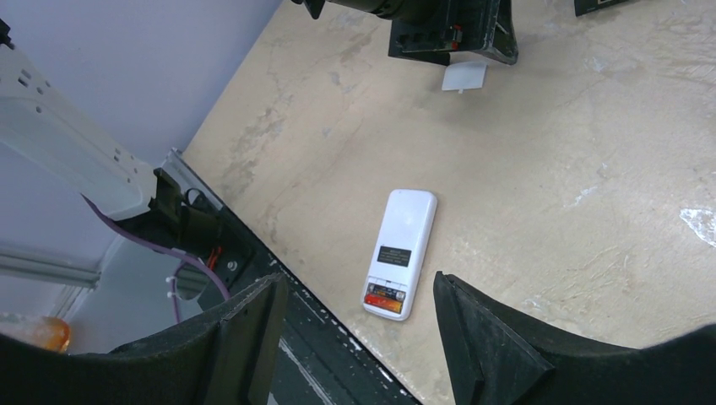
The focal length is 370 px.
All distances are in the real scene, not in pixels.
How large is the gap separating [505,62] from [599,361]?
383 mm

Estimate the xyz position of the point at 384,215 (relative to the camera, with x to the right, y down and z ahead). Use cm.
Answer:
(2.1, 0.8, 39.8)

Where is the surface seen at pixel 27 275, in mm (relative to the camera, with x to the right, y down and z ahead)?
(-604, 121, 648)

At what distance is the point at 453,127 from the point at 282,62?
0.386m

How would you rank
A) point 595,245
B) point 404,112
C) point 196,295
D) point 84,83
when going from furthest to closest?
point 84,83 > point 196,295 > point 404,112 > point 595,245

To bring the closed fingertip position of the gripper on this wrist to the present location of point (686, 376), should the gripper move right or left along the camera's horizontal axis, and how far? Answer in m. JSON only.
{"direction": "right", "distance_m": 0.035}

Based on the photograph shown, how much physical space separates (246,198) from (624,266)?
0.485 meters

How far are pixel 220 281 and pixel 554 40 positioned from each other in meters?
0.503

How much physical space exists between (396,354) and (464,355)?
0.272 m

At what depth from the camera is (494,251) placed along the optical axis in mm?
339

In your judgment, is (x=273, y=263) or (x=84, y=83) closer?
(x=273, y=263)

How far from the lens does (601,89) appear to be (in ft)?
1.103

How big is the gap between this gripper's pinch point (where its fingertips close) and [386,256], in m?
0.231

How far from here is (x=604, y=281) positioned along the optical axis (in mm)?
285

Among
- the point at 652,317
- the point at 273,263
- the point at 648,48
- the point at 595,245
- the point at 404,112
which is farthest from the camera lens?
the point at 273,263

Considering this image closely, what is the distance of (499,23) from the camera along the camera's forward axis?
0.335 m

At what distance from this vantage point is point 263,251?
0.504 m

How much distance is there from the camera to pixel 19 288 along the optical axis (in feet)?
2.333

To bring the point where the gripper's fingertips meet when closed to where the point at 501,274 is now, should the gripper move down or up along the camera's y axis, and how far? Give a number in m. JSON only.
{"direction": "down", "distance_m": 0.034}

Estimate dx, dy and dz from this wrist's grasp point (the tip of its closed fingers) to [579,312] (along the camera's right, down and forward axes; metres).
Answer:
(0.171, 0.057, 0.139)

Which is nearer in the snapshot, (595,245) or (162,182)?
(595,245)

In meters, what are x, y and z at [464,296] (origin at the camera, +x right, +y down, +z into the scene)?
(0.029, 0.026, 0.107)

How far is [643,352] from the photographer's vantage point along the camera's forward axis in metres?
0.042

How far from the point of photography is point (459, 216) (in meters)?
0.369

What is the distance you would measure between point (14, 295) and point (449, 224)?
858 millimetres

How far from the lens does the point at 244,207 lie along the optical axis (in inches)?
22.20

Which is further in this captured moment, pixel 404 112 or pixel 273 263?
pixel 273 263
